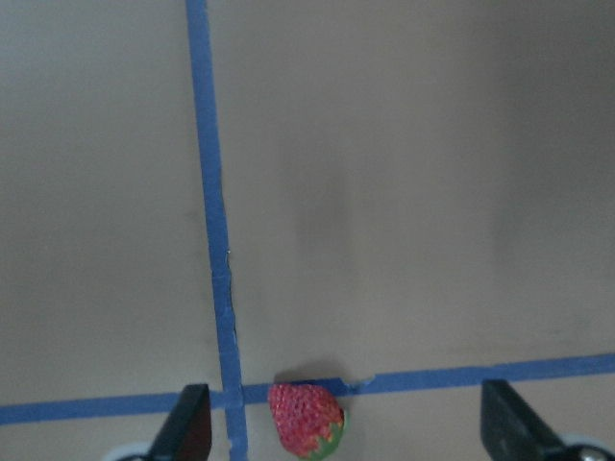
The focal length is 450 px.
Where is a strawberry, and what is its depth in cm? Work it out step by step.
Pixel: (308, 417)
Opposite edges: (275, 422), (344, 422)
Span in the image = 344 − 275 = 69 px
Physical span ≈ 3.1 cm
Depth = focal length × physical span / span in the image = 450 × 3.1 / 69 = 20.2 cm
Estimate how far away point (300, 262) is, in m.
0.22
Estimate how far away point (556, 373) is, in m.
0.22
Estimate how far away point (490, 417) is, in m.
0.14
